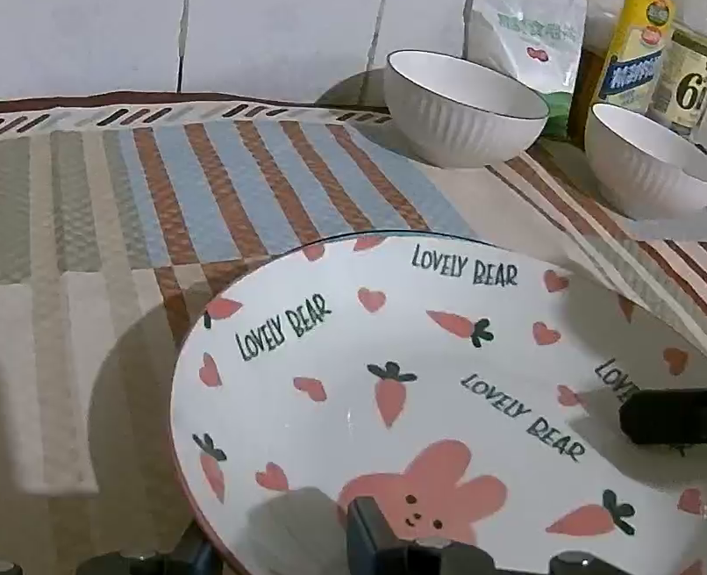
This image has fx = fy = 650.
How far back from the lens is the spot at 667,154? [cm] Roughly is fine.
~49 cm.
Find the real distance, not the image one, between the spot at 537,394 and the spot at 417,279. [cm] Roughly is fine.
~6 cm.
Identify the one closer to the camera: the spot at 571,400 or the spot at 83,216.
The spot at 571,400.
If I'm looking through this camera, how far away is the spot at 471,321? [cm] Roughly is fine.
~26 cm.
